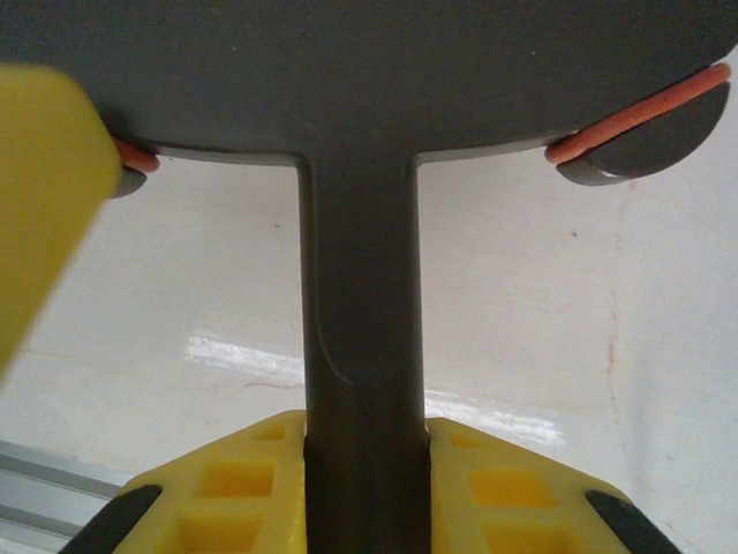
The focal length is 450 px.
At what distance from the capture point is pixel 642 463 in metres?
0.206

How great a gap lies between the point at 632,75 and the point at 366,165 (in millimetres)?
43

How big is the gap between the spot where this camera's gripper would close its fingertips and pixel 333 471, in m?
0.023

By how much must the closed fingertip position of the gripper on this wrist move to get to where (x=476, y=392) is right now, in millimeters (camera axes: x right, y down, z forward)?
(50, 20, 117)

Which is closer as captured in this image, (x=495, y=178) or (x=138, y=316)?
(x=495, y=178)

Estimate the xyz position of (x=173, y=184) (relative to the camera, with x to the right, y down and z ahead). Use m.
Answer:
(-0.092, -0.044, 0.216)

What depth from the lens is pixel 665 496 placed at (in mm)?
207

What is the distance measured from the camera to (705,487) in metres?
0.204

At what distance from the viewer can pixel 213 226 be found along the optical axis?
0.708ft

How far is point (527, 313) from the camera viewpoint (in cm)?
20.4

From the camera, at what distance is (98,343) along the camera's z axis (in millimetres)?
231

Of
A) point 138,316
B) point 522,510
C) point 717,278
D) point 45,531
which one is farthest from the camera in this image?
point 45,531

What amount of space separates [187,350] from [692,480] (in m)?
0.245

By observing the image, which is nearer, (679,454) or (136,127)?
(136,127)

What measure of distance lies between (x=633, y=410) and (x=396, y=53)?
20.2 cm

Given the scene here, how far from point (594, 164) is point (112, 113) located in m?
0.076

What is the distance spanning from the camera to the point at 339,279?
0.235ft

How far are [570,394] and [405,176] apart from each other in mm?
175

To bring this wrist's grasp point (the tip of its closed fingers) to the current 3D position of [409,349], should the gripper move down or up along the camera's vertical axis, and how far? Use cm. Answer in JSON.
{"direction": "up", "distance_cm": 2.2}

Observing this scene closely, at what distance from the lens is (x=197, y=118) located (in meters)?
0.067

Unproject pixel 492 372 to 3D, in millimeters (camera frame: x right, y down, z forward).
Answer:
(58, 44, 209)

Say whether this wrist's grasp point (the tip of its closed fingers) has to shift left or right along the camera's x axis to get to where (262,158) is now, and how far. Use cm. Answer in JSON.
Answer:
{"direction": "left", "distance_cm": 1.8}

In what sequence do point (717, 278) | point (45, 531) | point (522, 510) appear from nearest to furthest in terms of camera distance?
point (522, 510), point (717, 278), point (45, 531)

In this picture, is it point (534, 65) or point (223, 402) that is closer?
point (534, 65)

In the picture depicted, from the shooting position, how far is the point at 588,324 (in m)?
0.201

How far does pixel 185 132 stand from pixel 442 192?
0.486 ft

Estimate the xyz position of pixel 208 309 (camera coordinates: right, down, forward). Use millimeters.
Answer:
(-78, 16, 221)
